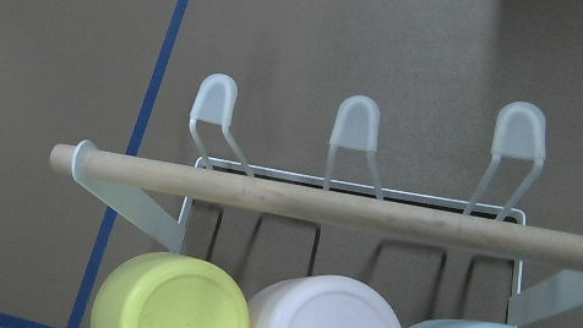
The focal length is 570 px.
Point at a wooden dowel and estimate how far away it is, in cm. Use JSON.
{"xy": [523, 242], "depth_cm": 20.7}
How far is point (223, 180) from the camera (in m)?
0.236
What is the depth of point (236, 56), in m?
0.463
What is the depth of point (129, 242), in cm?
42.6
